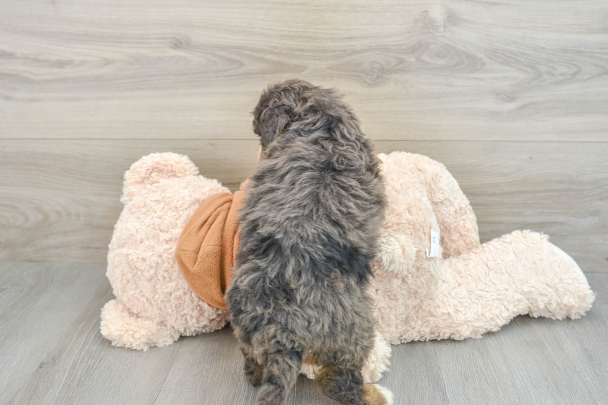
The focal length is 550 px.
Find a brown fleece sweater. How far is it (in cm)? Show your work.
Position in the image: (211, 247)
Endpoints: (201, 299), (221, 193)
Size in the image = sqrt((221 - 201)**2 + (299 - 193)**2) = 108 px
Actual size ~ 14.0 cm
Depth = focal length * actual size / size in the image = 550 * 14.0 / 108 = 71.3 cm
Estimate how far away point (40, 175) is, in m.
0.90
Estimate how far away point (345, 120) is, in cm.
64.8
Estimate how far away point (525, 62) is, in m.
0.81
